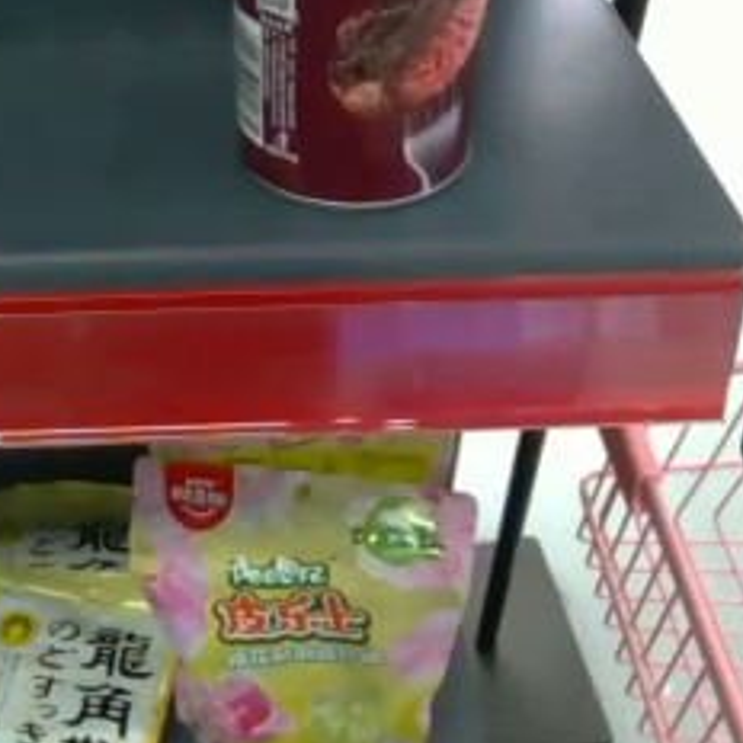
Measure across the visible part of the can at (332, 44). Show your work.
Actual size ~ 6.2 cm
Endpoints: (235, 44), (478, 44)
Size in pixels = 478 - 235 = 243 px
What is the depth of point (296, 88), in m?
0.263
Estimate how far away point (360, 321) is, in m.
0.273
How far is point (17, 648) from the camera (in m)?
0.671
